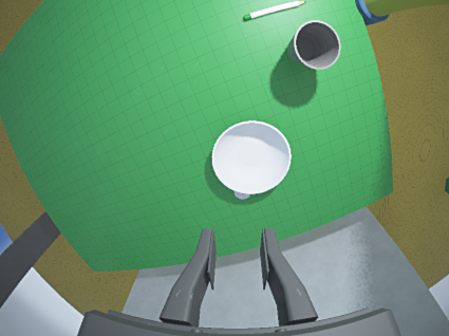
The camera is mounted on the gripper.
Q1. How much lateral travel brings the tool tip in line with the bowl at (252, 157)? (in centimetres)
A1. 3.1 cm to the right.

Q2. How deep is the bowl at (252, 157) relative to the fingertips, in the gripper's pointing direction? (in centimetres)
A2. 31.1 cm.

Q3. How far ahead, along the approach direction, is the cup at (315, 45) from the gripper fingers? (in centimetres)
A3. 32.9 cm.

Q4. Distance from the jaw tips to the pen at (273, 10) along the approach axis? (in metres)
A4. 0.345 m.

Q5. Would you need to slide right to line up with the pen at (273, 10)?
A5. Yes.

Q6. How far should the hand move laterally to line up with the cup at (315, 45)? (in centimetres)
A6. 15.2 cm to the right.

